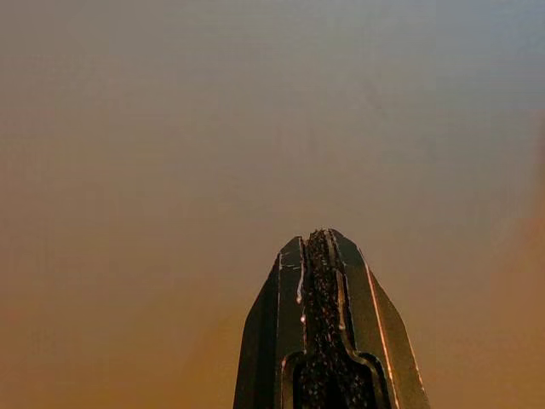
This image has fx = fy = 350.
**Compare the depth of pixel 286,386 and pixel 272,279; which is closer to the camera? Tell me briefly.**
Looks like pixel 286,386.

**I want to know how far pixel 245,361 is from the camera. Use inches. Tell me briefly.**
Around 2.7 in.

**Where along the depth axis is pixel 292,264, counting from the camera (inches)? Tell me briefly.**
Estimated at 3.3 in.

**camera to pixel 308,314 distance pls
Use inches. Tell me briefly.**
About 2.8 in.

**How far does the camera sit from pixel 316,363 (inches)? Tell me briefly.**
2.6 in from the camera.

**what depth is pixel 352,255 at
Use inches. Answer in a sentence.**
I'd estimate 3.3 in.

